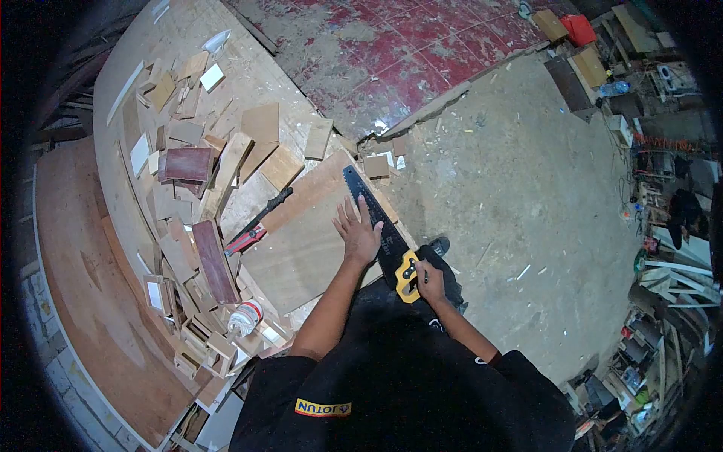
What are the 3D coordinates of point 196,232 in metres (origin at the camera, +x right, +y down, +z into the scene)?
(-0.558, -0.005, 0.570)

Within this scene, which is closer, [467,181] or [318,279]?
[318,279]

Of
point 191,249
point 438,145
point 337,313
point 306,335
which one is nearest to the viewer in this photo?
point 306,335

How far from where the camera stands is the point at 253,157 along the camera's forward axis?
0.576m

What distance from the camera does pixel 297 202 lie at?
61.2 centimetres

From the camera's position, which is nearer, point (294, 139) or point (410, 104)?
point (294, 139)

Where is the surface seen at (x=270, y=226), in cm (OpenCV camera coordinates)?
(-30.1, -2.0, 62.7)

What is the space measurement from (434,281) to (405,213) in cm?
83.2

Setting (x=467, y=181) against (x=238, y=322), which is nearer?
(x=238, y=322)

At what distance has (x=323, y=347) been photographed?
0.389m

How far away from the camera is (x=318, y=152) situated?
0.580m

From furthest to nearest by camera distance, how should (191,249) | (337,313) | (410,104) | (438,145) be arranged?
(438,145) → (410,104) → (191,249) → (337,313)

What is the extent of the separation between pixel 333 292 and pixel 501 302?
1.552m

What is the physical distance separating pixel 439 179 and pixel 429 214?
0.217 metres

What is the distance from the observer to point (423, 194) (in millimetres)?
1333

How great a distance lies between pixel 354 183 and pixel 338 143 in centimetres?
12.6

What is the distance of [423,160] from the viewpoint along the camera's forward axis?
4.187 feet

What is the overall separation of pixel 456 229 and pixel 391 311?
39.14 inches

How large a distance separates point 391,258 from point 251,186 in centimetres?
45.4

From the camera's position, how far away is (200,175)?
50.0 centimetres

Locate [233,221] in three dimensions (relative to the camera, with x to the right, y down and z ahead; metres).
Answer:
(-0.437, -0.039, 0.624)

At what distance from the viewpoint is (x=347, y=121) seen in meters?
1.116

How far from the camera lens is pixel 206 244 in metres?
0.577
